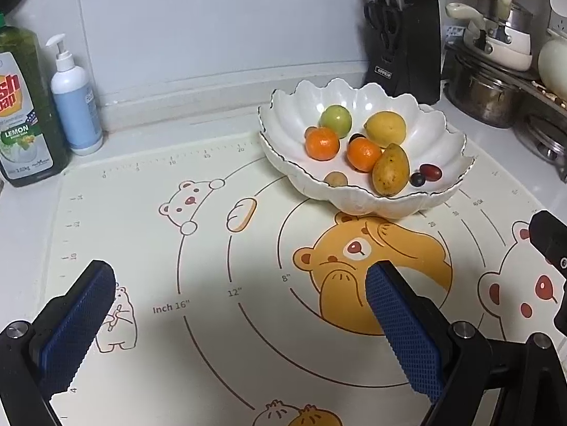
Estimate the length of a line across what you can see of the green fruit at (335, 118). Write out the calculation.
Physical span ~ 4.9 cm
Edges: (322, 111), (351, 128)
Span in pixels = sqrt((351 - 322)**2 + (128 - 111)**2) = 34 px
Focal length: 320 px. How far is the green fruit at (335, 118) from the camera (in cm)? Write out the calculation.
Depth = focal length * physical span / span in pixels = 320 * 4.9 / 34 = 46.1 cm
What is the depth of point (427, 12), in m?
0.443
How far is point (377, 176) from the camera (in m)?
0.347
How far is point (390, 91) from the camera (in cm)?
53.3
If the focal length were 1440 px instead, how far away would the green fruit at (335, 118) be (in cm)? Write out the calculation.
Depth = focal length * physical span / span in pixels = 1440 * 4.9 / 34 = 207.5 cm
